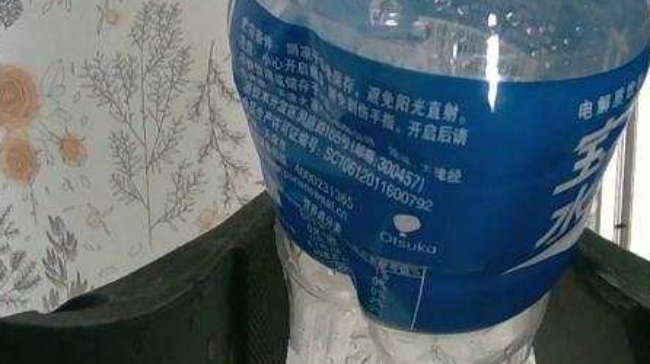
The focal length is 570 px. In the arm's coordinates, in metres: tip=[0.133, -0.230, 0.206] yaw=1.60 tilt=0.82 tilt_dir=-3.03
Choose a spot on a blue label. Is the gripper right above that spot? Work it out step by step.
Blue label: pixel (440, 188)
Where the gripper would land: (408, 196)
Offset right in the image ~ 0.012 m
Offset up in the image ~ 0.016 m
Image right, in the arm's axes = (cos(yaw), sin(yaw)) = (cos(1.60), sin(1.60)) = (-0.029, 1.000)
Image up, in the arm's axes = (-sin(yaw), cos(yaw)) = (-1.000, -0.029)
Move = offset right * image right + offset up * image up = 0.012 * (-0.029, 1.000) + 0.016 * (-1.000, -0.029) = (-0.016, 0.012) m
Target = tip + move = (0.133, -0.230) + (-0.016, 0.012) = (0.117, -0.218) m
Length of the move = sqrt((-0.016)**2 + 0.012**2) = 0.02000 m
Lined up (within 0.02 m)? 0.02000 >= 0.02, so no
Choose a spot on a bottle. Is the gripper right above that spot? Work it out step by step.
Bottle: pixel (440, 25)
Where the gripper would land: (408, 196)
Offset right in the image ~ 0.013 m
Offset up in the image ~ 0.035 m
Image right, in the arm's axes = (cos(yaw), sin(yaw)) = (cos(1.60), sin(1.60)) = (-0.029, 1.000)
Image up, in the arm's axes = (-sin(yaw), cos(yaw)) = (-1.000, -0.029)
Move = offset right * image right + offset up * image up = 0.013 * (-0.029, 1.000) + 0.035 * (-1.000, -0.029) = (-0.035, 0.012) m
Target = tip + move = (0.133, -0.230) + (-0.035, 0.012) = (0.098, -0.218) m
Length of the move = sqrt((-0.035)**2 + 0.012**2) = 0.037 m
Lined up (within 0.02 m)? 0.037 >= 0.02, so no
